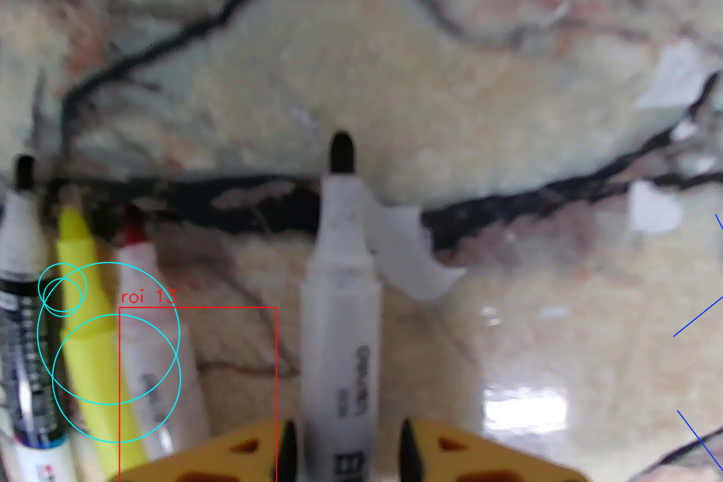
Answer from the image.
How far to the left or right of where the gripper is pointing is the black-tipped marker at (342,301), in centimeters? 0.4cm to the right
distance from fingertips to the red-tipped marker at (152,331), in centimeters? ~3.8cm
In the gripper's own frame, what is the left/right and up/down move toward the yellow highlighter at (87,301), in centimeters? 4.7cm to the left; 2.2cm up
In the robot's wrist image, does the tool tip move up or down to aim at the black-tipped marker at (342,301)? up
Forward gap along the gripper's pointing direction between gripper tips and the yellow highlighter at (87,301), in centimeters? ~1.0cm
